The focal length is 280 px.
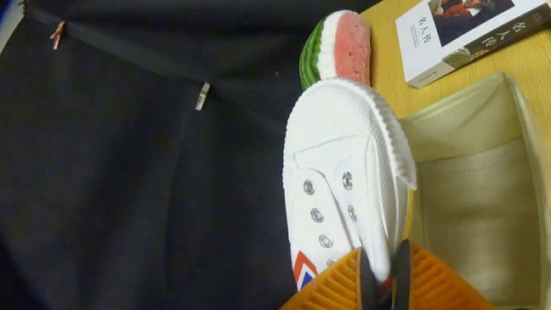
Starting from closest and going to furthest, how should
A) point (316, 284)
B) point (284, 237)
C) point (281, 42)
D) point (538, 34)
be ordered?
point (316, 284), point (538, 34), point (281, 42), point (284, 237)

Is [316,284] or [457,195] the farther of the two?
[457,195]

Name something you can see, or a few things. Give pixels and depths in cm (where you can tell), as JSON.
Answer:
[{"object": "white shoe", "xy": [343, 174], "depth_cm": 13.9}, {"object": "open storage box", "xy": [541, 178]}]

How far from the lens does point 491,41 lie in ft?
0.89

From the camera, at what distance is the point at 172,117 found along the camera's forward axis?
1.00 m

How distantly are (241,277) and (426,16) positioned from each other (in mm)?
1045

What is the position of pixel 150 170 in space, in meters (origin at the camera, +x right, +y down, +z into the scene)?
(-0.459, 0.067, 0.924)

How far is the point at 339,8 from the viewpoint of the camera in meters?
0.71

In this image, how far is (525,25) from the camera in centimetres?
21.6

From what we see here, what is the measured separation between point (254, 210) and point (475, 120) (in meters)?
0.91

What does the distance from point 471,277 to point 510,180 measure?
17.1 cm

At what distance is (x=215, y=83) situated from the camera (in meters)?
1.08

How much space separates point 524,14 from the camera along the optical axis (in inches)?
7.97

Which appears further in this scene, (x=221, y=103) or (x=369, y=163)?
(x=221, y=103)

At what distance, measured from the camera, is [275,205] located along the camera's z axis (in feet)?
3.52

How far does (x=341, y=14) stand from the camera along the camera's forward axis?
53.1 cm

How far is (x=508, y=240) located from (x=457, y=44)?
333mm

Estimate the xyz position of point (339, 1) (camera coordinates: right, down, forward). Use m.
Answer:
(0.145, -0.510, 0.686)
